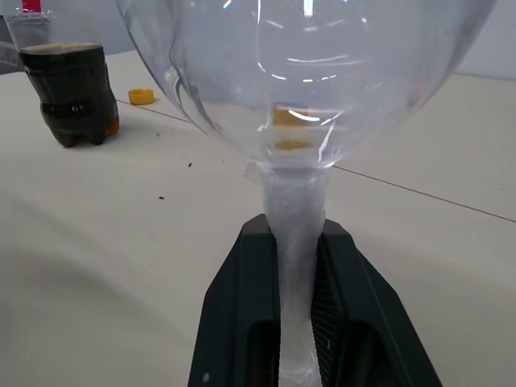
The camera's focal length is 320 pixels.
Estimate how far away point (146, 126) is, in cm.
33.7
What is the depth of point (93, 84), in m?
0.28
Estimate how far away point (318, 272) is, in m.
0.07
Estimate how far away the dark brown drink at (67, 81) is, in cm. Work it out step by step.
Physical span ≈ 8.8 cm
Edges: (58, 43), (83, 141)
Span in pixels = √((83 − 58)² + (141 − 43)²) = 101 px
Distance = focal length × physical span / span in pixels = 320 × 8.8 / 101 = 27.9 cm
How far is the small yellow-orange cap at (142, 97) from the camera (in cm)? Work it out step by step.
Physical span ≈ 3.2 cm
Edges: (128, 97), (155, 97)
Span in pixels = 155 − 128 = 27 px
Distance = focal length × physical span / span in pixels = 320 × 3.2 / 27 = 37.9 cm
